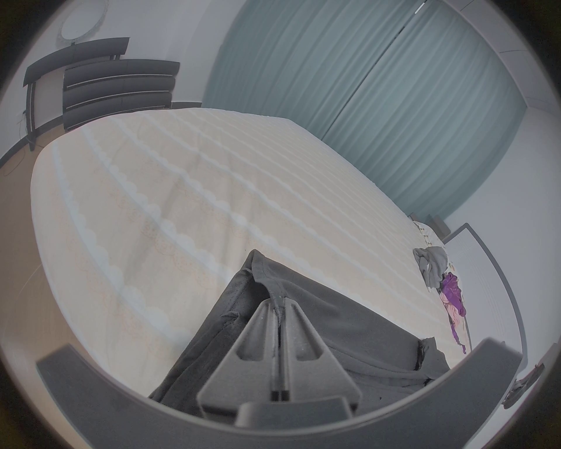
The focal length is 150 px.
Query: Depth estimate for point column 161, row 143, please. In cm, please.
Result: Around 23 centimeters.
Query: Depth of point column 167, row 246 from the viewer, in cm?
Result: 14 centimeters or so.
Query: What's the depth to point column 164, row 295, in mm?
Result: That's 110 millimeters.
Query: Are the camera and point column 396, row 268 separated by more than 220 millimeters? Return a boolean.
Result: True
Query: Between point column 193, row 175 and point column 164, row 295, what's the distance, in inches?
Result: Just about 7 inches.
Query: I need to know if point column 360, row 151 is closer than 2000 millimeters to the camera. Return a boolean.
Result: True
